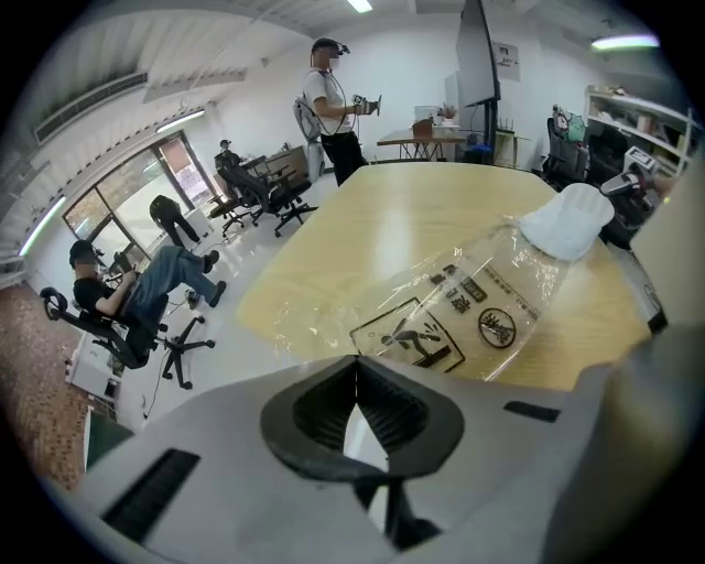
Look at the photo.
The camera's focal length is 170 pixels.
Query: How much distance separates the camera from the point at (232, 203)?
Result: 2.2 metres.
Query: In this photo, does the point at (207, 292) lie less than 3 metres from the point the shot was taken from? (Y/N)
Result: Y.
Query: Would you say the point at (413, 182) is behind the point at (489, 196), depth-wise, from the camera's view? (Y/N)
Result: Y.
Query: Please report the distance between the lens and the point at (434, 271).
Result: 0.2 metres.
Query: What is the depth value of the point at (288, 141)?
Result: 3.0 metres.
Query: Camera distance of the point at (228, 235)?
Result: 2.4 metres.
